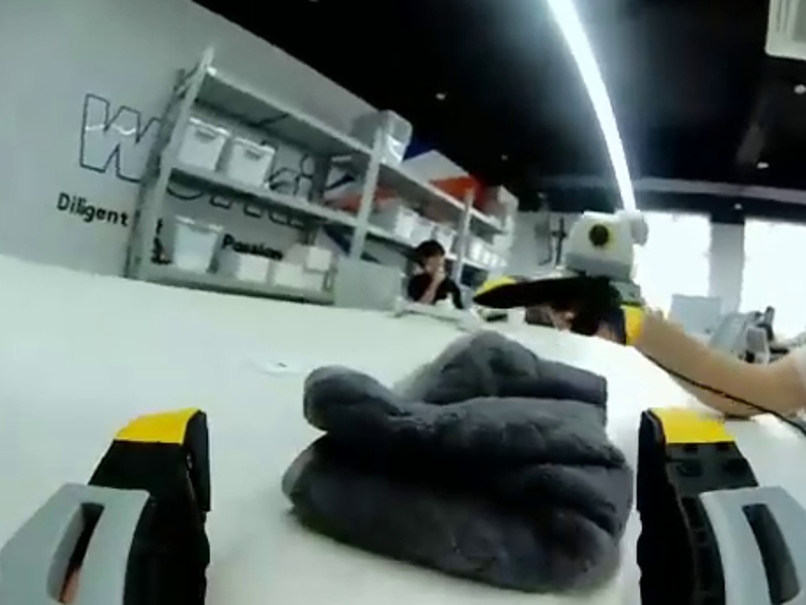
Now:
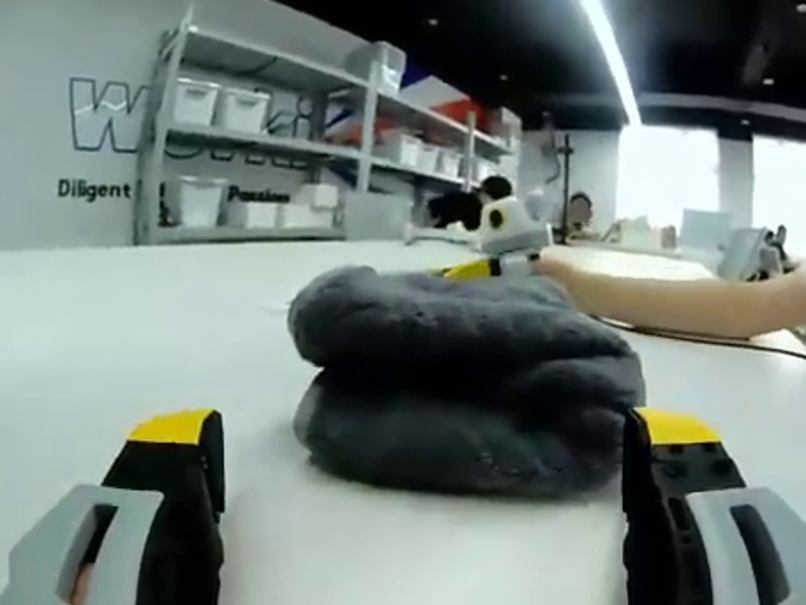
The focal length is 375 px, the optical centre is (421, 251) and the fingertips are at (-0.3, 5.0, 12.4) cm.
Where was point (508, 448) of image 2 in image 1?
[486, 539]
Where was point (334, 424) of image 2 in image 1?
[322, 488]
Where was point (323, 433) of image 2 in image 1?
[310, 493]
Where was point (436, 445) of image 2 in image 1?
[422, 526]
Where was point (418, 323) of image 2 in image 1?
[417, 426]
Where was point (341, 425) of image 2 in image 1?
[329, 491]
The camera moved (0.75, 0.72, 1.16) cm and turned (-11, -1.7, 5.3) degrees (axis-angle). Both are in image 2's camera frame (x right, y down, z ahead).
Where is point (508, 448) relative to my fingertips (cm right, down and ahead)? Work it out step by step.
Same point in image 1: (486, 539)
Lens distortion: too large to triangulate
Estimated depth ≈ 13.0 cm
Right of the camera ≈ 3.4 cm
Down from the camera ≈ 7.7 cm
From the fingertips = (right, down, depth) - fingertips = (3.4, 7.7, 13.0) - (-0.3, 5.0, 12.4) = (3.7, 2.7, 0.6) cm
If I closed now, would that point be between the fingertips? no
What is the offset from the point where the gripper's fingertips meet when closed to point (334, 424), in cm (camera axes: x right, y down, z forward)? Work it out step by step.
Same point in image 1: (322, 488)
Lens distortion: too large to triangulate
Estimated depth ≈ 14.1 cm
Right of the camera ≈ -3.6 cm
Down from the camera ≈ 7.2 cm
From the fingertips = (right, down, depth) - fingertips = (-3.6, 7.2, 14.1) - (-0.3, 5.0, 12.4) = (-3.3, 2.2, 1.7) cm
If I closed now, would that point be between the fingertips? no
